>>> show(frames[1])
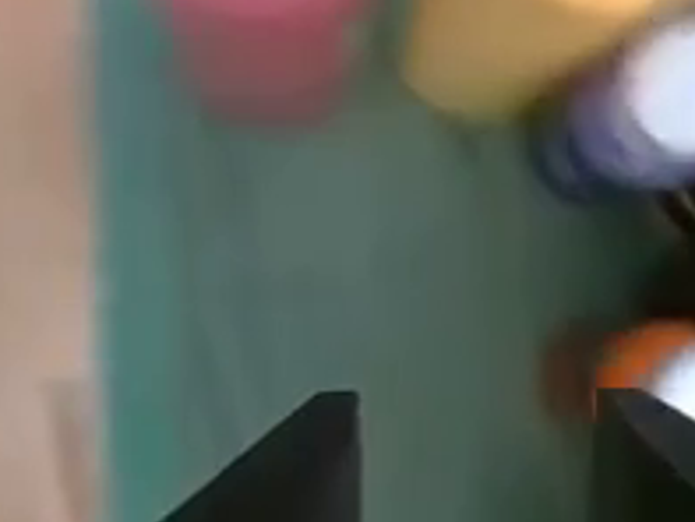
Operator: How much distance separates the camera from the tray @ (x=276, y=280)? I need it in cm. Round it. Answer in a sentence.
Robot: From the lens, the tray @ (x=276, y=280) is about 32 centimetres away.
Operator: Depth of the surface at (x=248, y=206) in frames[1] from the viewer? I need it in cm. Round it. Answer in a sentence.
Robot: Measured from the camera, the surface at (x=248, y=206) in frames[1] is 32 centimetres away.
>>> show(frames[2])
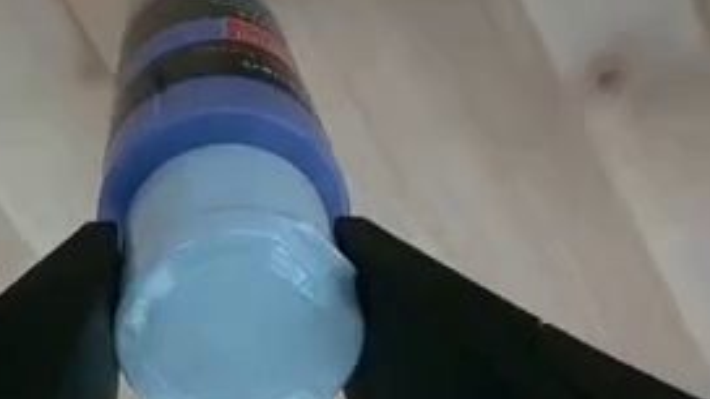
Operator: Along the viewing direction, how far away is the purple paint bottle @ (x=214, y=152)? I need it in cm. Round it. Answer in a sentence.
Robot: The camera sees the purple paint bottle @ (x=214, y=152) at a depth of 10 centimetres.
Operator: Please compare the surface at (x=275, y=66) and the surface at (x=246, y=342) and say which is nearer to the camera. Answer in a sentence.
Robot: In this photo, of the surface at (x=275, y=66) and the surface at (x=246, y=342), the one closer to the camera is the surface at (x=246, y=342).
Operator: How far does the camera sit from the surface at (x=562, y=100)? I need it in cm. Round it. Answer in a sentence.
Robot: The photo places the surface at (x=562, y=100) at a depth of 21 centimetres.
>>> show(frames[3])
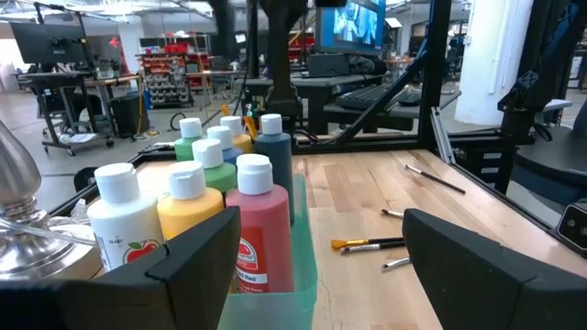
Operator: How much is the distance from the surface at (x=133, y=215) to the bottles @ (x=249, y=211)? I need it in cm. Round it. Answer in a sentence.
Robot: Measured in 3D, the distance from the surface at (x=133, y=215) to the bottles @ (x=249, y=211) is 9 centimetres.
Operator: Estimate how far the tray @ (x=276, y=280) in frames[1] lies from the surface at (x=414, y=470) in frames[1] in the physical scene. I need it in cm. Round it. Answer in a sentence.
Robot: As the crow flies, the surface at (x=414, y=470) in frames[1] to the tray @ (x=276, y=280) in frames[1] is 7 centimetres.
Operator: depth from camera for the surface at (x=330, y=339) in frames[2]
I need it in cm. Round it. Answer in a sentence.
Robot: From where the picture was taken, the surface at (x=330, y=339) in frames[2] is about 10 centimetres away.
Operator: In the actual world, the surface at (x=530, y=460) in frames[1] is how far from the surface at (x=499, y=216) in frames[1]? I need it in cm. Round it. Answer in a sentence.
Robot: In the real scene, the surface at (x=530, y=460) in frames[1] and the surface at (x=499, y=216) in frames[1] are separated by 7 centimetres, point to point.
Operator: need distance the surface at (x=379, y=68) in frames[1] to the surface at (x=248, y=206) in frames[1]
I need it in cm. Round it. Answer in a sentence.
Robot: A string stretched from the surface at (x=379, y=68) in frames[1] to the surface at (x=248, y=206) in frames[1] would measure 5 centimetres.
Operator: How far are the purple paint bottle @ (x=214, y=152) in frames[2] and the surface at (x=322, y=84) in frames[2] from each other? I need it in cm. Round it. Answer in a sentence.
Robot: The actual distance between the purple paint bottle @ (x=214, y=152) in frames[2] and the surface at (x=322, y=84) in frames[2] is close to 10 centimetres.
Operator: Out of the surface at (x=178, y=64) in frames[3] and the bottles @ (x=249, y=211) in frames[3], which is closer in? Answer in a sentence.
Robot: Depth-wise, of the surface at (x=178, y=64) in frames[3] and the bottles @ (x=249, y=211) in frames[3], the nearer is the bottles @ (x=249, y=211) in frames[3].
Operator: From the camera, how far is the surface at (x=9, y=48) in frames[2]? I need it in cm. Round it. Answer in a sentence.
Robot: The z-distance from the camera to the surface at (x=9, y=48) in frames[2] is 19 centimetres.
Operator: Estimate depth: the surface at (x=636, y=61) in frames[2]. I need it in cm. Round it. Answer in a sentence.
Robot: The z-distance from the camera to the surface at (x=636, y=61) in frames[2] is 21 centimetres.
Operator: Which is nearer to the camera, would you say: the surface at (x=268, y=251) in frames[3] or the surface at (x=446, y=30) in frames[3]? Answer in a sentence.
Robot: In the comparison between the surface at (x=268, y=251) in frames[3] and the surface at (x=446, y=30) in frames[3], the closer to the camera is the surface at (x=268, y=251) in frames[3].
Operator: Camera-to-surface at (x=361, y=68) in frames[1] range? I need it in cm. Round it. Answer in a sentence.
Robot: Along the camera's viewing axis, the surface at (x=361, y=68) in frames[1] is 32 centimetres out.
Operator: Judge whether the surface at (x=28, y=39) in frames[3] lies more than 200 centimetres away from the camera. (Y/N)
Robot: Y.
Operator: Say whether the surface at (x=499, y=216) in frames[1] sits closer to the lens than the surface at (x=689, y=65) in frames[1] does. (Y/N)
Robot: N.
